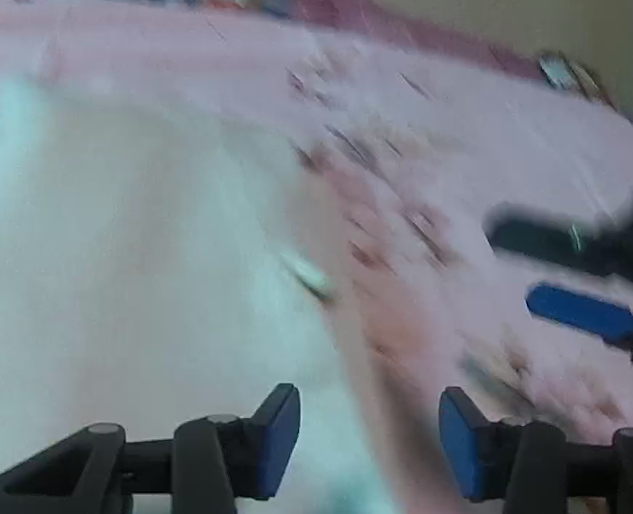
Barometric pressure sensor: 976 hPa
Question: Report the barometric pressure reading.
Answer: 976 hPa

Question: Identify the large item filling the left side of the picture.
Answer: It is a pale piece of fabric, possibly a garment.

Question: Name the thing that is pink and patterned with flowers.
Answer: It is a cloth covering, likely a bedsheet.

Question: How far is the pink floral bedsheet at (x=458, y=125) from where the picture was taken?
Answer: Somewhere near 57.7 centimeters.

Question: Tell me the distance from the viewpoint to point (x=256, y=443).
Answer: 10.8 centimeters.

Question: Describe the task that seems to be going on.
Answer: The robot seems to be handling a piece of fabric, perhaps to fold or spread it.

Question: Tell which is farther away: point (x=416, y=118) or the pale cream garment at (x=123, y=285).
Answer: The more distant is point (x=416, y=118).

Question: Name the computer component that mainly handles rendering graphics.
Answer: The GPU

